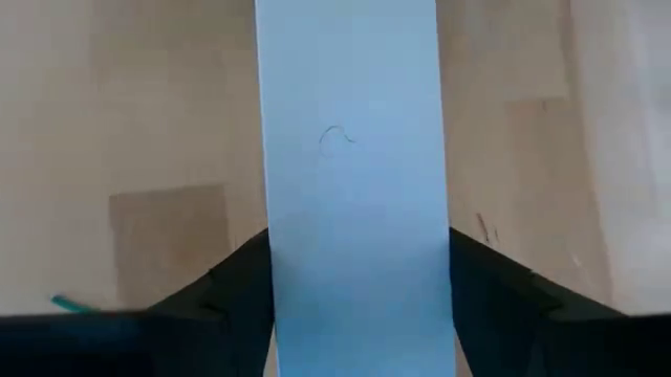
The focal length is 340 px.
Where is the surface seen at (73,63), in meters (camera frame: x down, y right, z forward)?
(-0.050, -0.105, 0.135)

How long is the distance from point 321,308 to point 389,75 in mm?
63

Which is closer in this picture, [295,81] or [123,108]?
[295,81]

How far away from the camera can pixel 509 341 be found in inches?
2.76

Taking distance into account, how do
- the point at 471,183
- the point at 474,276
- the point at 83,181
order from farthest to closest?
1. the point at 471,183
2. the point at 83,181
3. the point at 474,276

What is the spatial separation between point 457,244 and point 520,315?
0.028 meters

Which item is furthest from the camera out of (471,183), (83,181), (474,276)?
(471,183)

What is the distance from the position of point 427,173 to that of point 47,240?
0.463ft

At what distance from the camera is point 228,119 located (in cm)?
14.3

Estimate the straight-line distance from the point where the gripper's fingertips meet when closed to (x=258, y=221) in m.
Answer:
0.053

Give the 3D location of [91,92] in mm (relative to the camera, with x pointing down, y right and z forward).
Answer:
(-38, -98, 135)

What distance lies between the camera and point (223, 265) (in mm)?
75

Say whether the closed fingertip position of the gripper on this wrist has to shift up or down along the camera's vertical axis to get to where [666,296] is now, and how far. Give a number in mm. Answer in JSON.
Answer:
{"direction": "down", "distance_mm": 36}

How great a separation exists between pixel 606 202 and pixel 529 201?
0.142 feet

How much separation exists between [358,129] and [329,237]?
0.095 feet

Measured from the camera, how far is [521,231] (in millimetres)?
161

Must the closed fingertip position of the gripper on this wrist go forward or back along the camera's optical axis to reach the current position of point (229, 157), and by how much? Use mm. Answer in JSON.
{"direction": "forward", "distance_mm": 32}

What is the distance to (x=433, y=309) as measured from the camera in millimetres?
90

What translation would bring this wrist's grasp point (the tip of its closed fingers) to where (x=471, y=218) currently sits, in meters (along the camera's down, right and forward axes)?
(-0.004, 0.053, 0.048)

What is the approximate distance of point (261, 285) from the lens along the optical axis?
0.076 m

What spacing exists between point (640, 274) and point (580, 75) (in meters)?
0.105

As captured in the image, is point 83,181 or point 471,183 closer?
point 83,181

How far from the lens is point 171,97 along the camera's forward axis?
14.0 cm

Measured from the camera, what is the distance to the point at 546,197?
0.541 feet

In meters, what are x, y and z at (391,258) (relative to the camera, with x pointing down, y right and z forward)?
(0.018, 0.015, 0.089)

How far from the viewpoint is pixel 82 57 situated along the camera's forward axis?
0.135m

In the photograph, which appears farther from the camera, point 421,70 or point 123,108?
point 123,108
